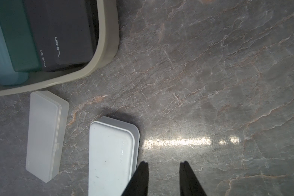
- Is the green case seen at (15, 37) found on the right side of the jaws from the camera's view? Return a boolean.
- False
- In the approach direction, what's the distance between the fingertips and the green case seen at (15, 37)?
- 18 centimeters.
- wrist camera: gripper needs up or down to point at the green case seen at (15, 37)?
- Up.
